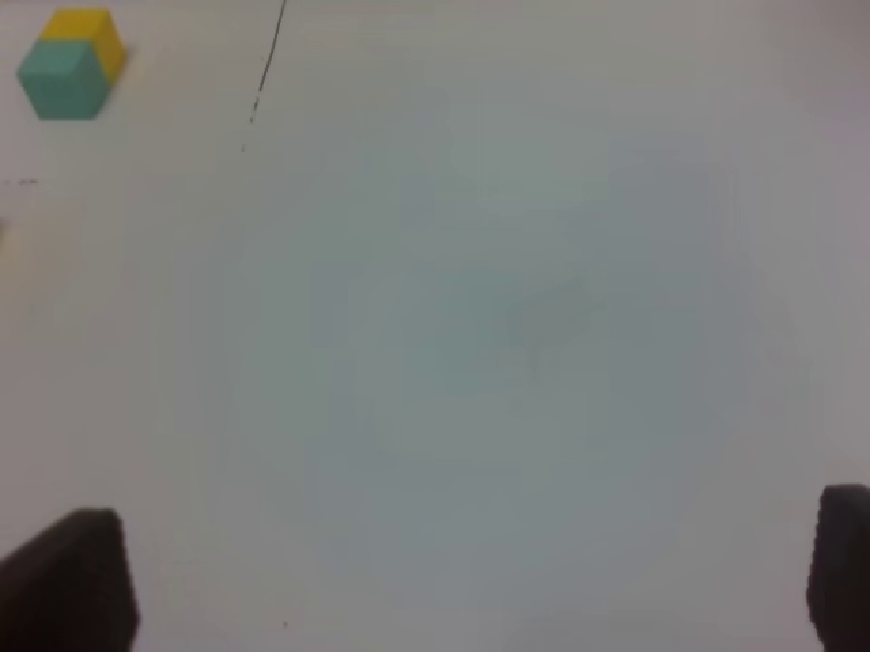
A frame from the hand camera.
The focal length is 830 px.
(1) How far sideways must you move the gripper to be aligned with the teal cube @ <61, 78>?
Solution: Left by 0.202 m.
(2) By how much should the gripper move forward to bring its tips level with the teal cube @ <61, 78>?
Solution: 0.394 m.
